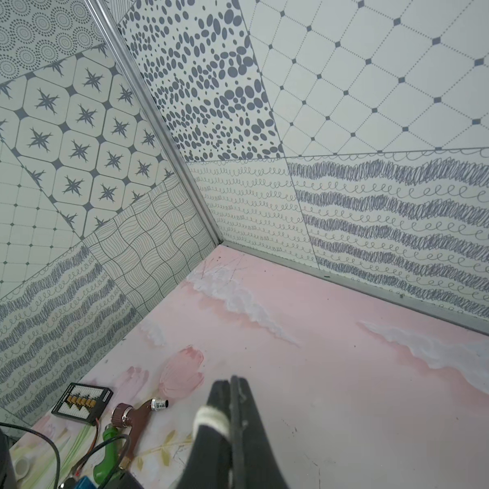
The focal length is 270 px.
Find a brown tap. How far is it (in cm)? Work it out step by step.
Location: (131, 418)
Edge pixels: (112, 414), (141, 433)
Size in the image = sqrt((141 - 112)**2 + (433 - 414)**2) = 35 px
True size ~ 6.7 cm
Distance from the camera = focal length * true size / size in the image = 270 * 6.7 / 35 = 51.7 cm
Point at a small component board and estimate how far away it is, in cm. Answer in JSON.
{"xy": [82, 403], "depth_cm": 60.8}
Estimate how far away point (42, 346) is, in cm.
67.9
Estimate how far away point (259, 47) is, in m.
0.422
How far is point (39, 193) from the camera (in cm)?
62.4
